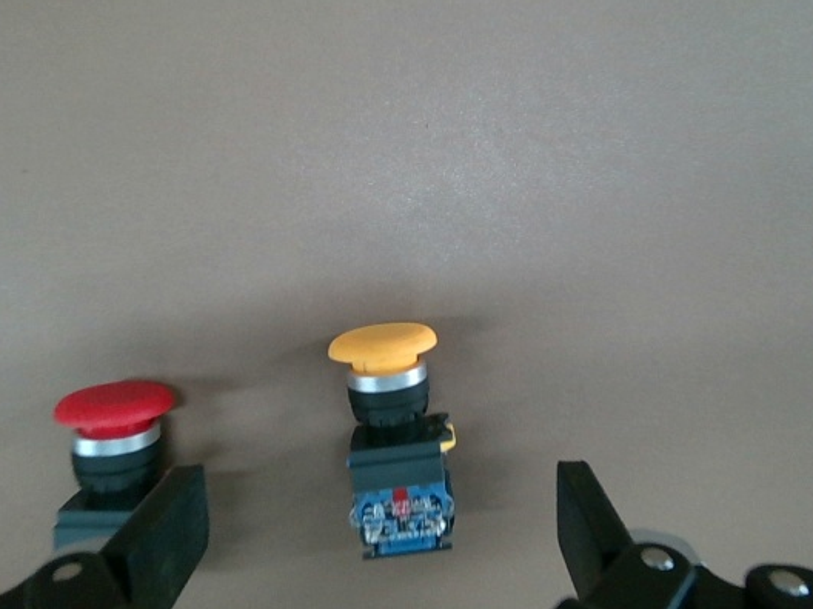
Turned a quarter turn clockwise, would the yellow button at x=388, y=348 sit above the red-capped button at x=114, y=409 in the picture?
No

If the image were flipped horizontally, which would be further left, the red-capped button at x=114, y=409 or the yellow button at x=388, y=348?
The yellow button

